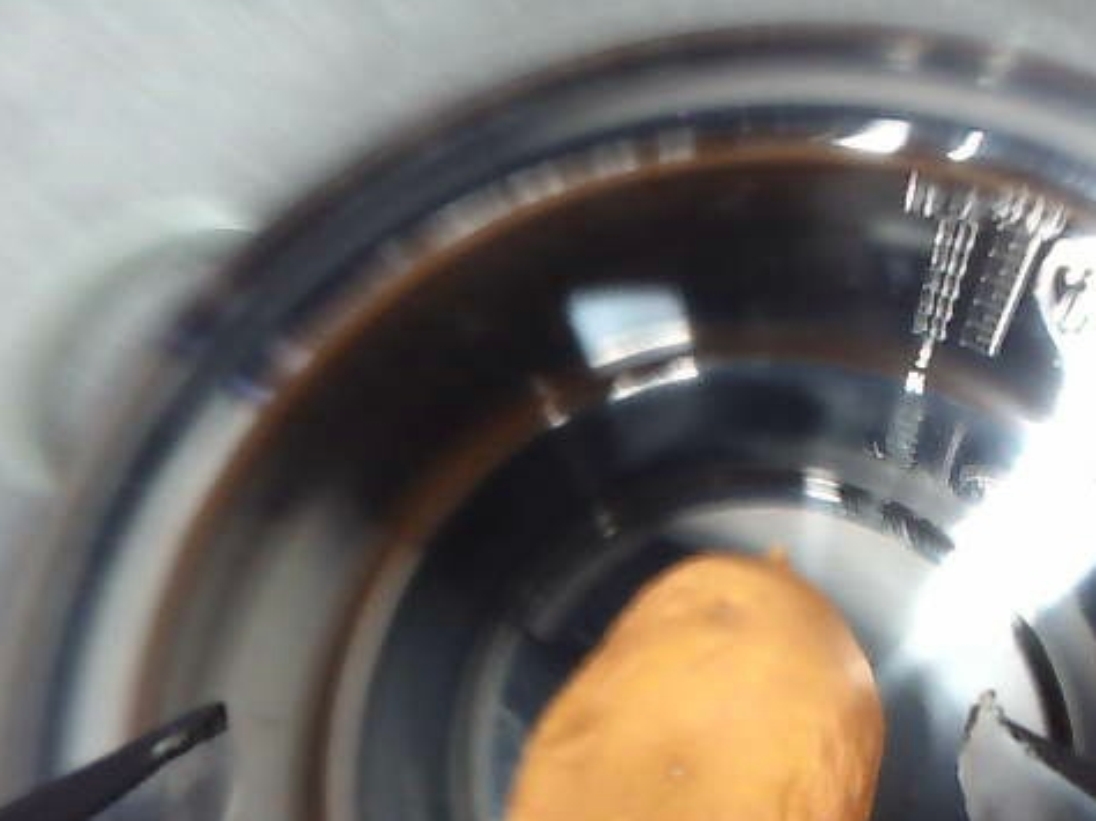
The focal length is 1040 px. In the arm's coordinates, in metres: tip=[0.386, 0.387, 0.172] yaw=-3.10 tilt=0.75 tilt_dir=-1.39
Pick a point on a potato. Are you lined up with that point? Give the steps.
Potato: pixel (690, 801)
Where the gripper would land if lowered vertically: (633, 778)
Error right in the image: about 0.009 m
Error up in the image: about -0.003 m
Image right, in the arm's axes = (cos(yaw), sin(yaw)) = (cos(-3.10), sin(-3.10)) = (-0.999, -0.042)
Image up, in the arm's axes = (-sin(yaw), cos(yaw)) = (0.042, -0.999)
Move = error right * image right + error up * image up = 0.009 * (-0.999, -0.042) + (-0.003) * (0.042, -0.999) = (-0.009, 0.003) m
Target = tip + move = (0.386, 0.387) + (-0.009, 0.003) = (0.377, 0.390) m
Length of the move = sqrt((-0.009)^2 + 0.003^2) = 0.009 m
Lined up (within 0.02 m)? 0.009 < 0.02, so yes
